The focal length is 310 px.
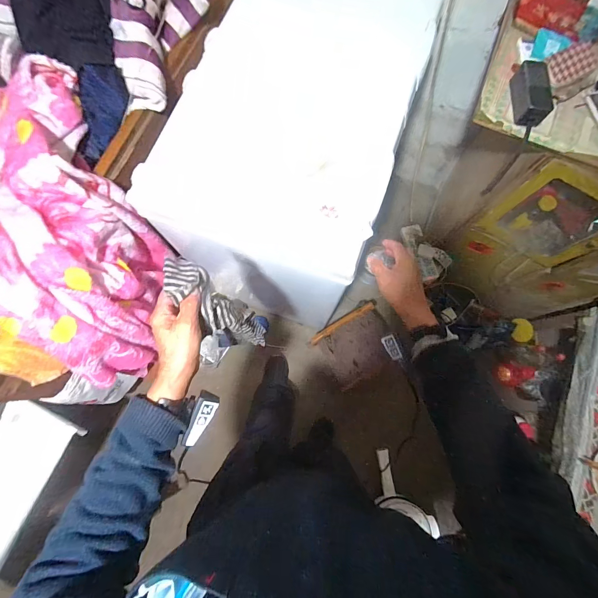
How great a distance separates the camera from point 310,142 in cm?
96.2

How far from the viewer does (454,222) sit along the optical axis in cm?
112.4

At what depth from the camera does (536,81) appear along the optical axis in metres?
0.650

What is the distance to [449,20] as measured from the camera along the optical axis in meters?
0.983

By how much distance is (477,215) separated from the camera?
3.238ft

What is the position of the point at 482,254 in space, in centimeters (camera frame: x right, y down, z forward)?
(63.7, -15.5, 109.4)

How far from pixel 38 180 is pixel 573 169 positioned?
1188mm

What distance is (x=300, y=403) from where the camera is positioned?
134.1 cm

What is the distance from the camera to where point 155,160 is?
0.750 meters

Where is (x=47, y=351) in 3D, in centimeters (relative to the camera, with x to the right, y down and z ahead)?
(-59.0, 12.4, 73.7)

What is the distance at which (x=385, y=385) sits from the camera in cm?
124.8

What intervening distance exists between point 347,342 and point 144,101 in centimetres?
96.5

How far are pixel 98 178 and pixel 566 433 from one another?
4.991ft

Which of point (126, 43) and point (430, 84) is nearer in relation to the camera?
point (126, 43)

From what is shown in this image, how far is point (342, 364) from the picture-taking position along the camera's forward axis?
3.930 feet

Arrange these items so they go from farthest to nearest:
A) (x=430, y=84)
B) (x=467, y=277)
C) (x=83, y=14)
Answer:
1. (x=467, y=277)
2. (x=430, y=84)
3. (x=83, y=14)

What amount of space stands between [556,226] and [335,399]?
0.983m

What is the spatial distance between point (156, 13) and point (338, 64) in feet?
1.511

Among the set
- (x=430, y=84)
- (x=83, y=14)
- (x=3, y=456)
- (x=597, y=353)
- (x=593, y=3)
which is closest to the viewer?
(x=593, y=3)

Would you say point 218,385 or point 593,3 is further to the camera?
point 218,385

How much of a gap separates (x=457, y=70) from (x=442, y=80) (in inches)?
2.21

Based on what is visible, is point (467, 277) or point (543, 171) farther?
point (467, 277)

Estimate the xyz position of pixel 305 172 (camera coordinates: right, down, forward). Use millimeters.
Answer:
(21, -427, 1064)
